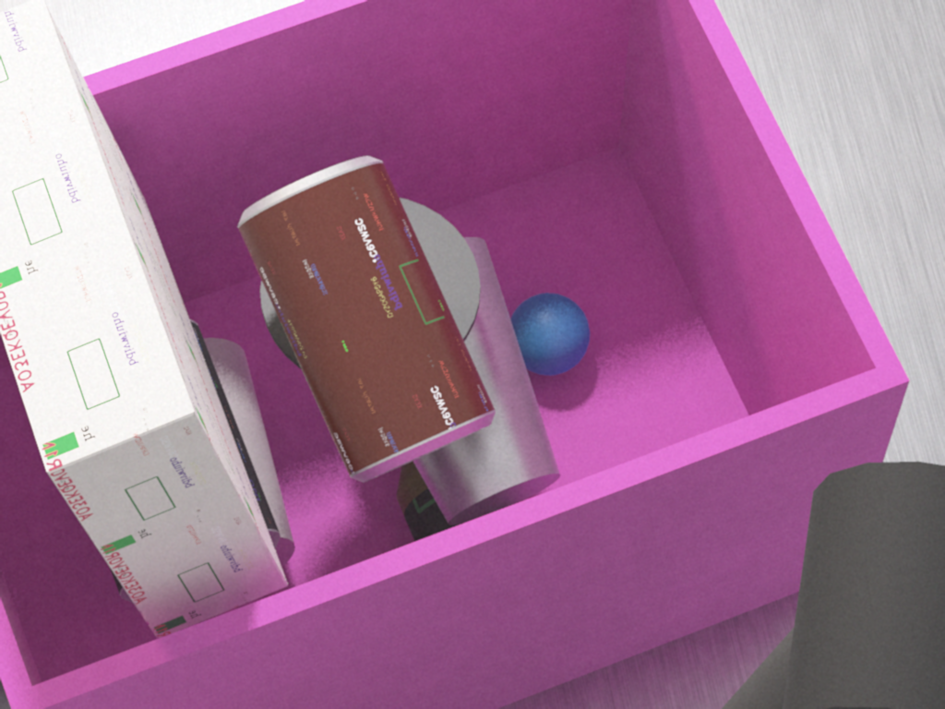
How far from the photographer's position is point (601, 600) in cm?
127.0

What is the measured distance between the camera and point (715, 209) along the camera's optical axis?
133.3cm

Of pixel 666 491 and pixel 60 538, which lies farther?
pixel 60 538

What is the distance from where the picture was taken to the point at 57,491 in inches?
54.81

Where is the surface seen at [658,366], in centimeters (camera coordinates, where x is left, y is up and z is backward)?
(-9.1, -0.6, -142.0)

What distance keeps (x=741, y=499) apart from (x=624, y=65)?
266 millimetres

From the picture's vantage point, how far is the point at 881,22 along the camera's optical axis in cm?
150.5

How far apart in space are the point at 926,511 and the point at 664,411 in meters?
0.554

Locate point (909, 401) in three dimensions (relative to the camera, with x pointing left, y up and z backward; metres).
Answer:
(-0.212, -0.023, -1.415)

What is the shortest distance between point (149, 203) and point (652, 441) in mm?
268

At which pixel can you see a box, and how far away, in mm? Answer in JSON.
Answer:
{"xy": [113, 351], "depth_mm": 1069}

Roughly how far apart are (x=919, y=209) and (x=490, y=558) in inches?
15.53

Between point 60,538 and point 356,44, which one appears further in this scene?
point 60,538

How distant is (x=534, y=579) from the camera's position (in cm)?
121.2

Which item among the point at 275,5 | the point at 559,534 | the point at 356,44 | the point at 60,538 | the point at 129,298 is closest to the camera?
the point at 129,298

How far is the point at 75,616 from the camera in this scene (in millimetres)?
1366

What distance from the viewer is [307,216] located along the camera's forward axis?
1.177 m

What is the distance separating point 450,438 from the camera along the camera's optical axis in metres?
1.179
